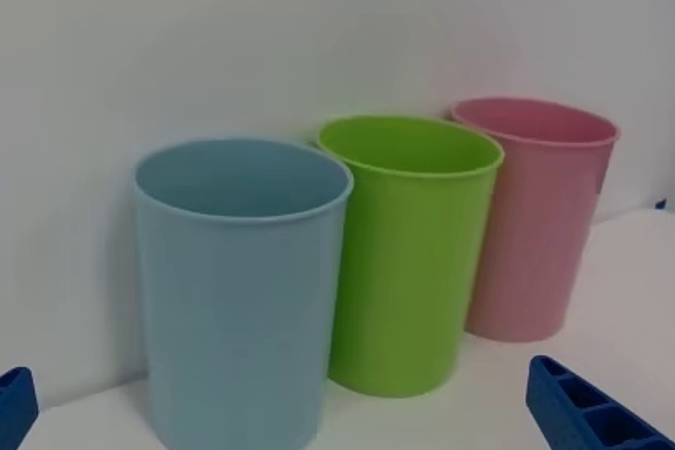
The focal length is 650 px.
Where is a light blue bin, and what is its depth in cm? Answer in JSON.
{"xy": [239, 269], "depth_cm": 43.3}
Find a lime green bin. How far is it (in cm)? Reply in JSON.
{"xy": [415, 218], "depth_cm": 52.1}
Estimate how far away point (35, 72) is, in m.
0.47
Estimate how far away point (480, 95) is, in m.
0.73
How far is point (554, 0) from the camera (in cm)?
73.4
